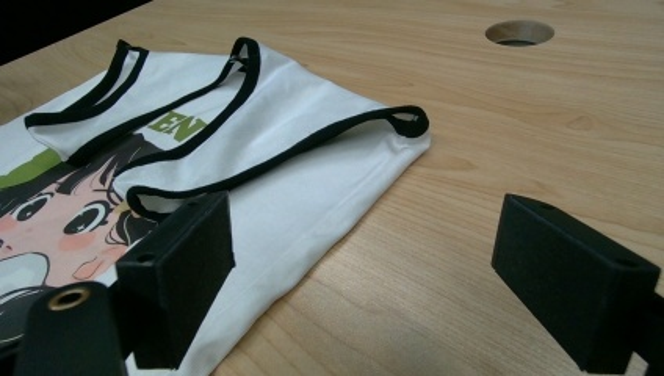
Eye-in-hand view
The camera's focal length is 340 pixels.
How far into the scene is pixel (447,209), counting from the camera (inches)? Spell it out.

six inches

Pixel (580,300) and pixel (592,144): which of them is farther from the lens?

pixel (592,144)

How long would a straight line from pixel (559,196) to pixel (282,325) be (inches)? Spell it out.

five inches

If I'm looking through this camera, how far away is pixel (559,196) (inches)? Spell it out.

six inches

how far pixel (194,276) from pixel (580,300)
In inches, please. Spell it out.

three inches

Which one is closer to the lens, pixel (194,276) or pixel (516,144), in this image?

pixel (194,276)

